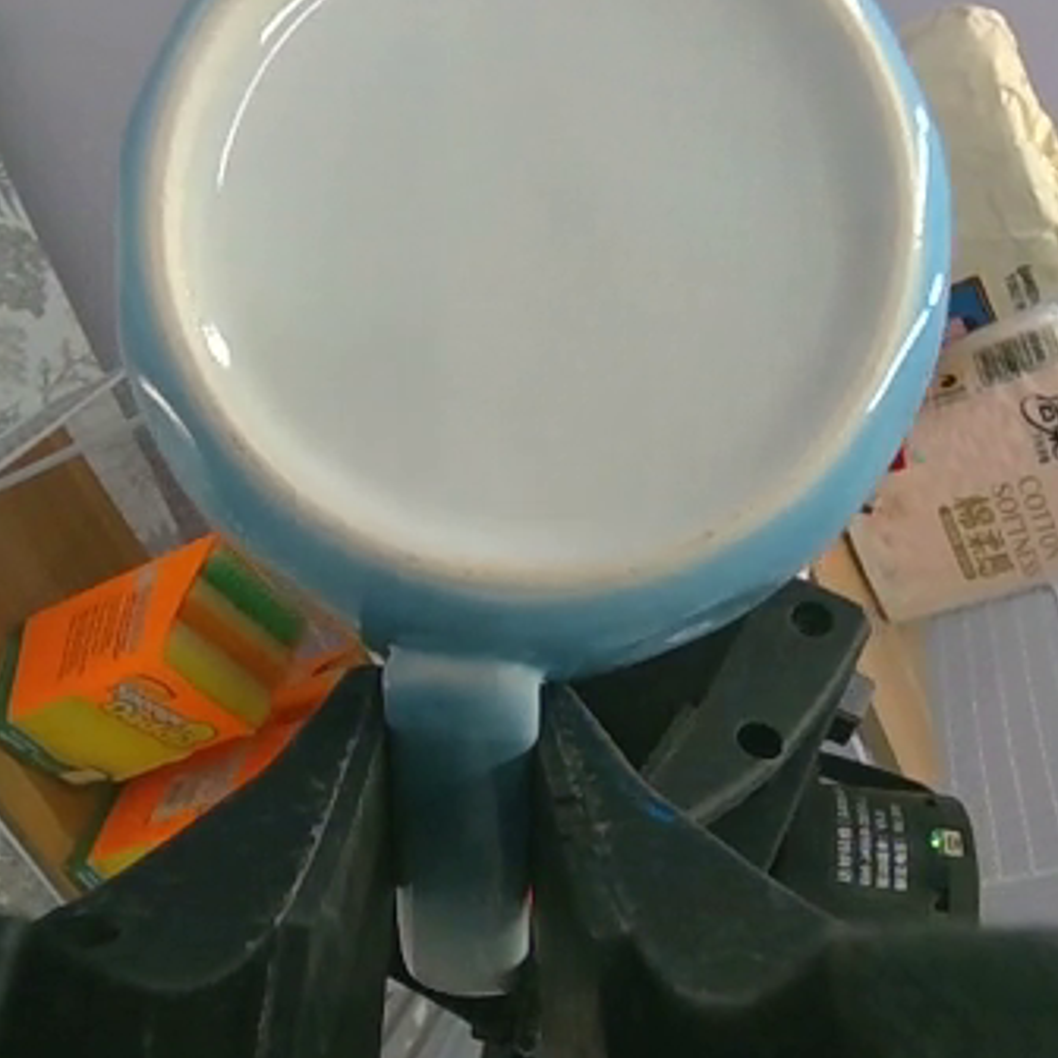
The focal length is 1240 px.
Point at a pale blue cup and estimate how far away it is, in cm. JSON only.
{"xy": [536, 215], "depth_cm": 11.2}
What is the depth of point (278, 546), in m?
0.111
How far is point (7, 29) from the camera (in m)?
0.752
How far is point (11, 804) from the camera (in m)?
0.609
